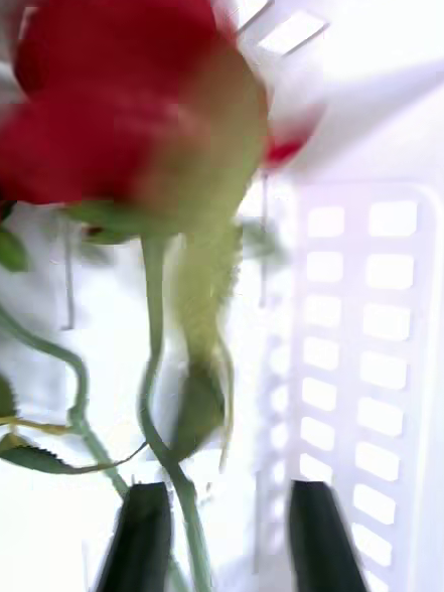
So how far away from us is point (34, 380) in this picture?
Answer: 17.1 cm
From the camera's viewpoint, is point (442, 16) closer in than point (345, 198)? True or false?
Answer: true
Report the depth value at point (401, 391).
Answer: 20.1 cm
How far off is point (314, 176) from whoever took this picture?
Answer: 23.0 cm
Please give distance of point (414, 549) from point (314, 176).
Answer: 20.8 cm
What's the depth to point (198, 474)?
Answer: 22.0 cm
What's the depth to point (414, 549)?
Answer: 20.2 cm
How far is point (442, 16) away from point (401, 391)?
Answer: 16.0 cm
